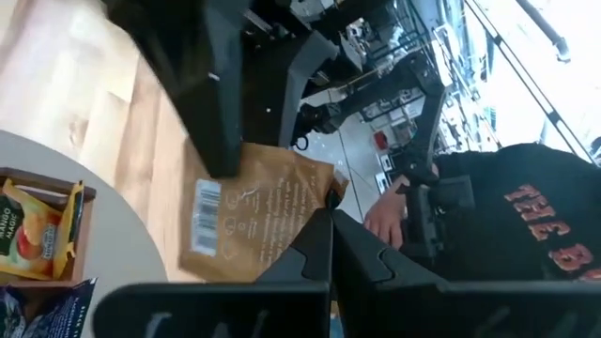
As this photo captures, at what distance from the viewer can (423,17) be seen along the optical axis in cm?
482.8

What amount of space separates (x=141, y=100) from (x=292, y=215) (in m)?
0.44

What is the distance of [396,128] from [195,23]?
5.39 meters

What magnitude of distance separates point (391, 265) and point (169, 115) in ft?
1.66

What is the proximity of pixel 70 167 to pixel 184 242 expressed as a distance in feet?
0.99

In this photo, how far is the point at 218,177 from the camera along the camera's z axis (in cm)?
11.1

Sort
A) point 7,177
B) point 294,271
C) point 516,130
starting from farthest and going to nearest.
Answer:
1. point 516,130
2. point 7,177
3. point 294,271

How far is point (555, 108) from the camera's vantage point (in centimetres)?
338.1

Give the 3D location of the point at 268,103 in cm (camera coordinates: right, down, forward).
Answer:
(-1.6, -3.1, 14.0)

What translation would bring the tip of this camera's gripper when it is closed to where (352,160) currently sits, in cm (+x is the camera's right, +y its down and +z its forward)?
(70.3, -18.8, 426.8)

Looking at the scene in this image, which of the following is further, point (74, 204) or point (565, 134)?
point (565, 134)

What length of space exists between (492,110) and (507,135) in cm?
40.7

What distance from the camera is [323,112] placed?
80.0 cm

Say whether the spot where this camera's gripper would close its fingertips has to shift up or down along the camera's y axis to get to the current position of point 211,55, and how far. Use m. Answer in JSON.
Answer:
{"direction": "up", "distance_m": 0.059}

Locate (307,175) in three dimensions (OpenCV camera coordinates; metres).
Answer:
(0.002, 0.001, 0.105)

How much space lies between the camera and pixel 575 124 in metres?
3.20

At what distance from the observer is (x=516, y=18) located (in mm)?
3719

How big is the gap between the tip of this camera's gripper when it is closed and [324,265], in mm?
44

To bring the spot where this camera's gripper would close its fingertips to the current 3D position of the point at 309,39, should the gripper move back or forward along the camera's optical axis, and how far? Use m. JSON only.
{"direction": "forward", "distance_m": 0.034}

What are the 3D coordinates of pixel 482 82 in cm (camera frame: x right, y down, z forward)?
(244.1, -122.2, 410.7)

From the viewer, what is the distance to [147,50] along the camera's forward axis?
0.12m

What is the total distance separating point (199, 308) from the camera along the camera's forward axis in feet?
0.11

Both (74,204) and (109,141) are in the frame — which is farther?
(109,141)

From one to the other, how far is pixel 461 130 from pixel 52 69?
4.71 m

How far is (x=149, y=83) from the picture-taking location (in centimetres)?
48.5

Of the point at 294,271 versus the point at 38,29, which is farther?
the point at 38,29

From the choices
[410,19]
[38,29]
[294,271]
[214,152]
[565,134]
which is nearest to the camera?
[294,271]
